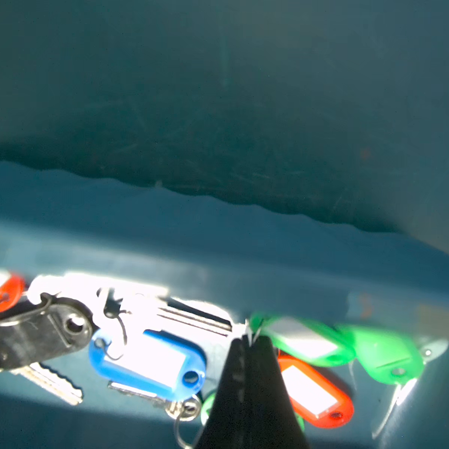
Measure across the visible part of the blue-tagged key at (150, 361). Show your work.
Real span ≈ 4.7 cm
Edge pixels: (92, 340), (204, 380)
Span in the image = √((204 − 92)² + (380 − 340)²) = 119 px
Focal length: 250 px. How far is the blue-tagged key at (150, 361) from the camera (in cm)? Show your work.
Distance from the camera = focal length × real span / span in the image = 250 × 4.7 / 119 = 9.9 cm
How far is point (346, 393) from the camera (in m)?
0.11
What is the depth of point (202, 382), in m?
0.10
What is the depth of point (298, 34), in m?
0.08
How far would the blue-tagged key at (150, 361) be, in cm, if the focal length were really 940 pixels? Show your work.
Distance from the camera = focal length × real span / span in the image = 940 × 4.7 / 119 = 37.1 cm
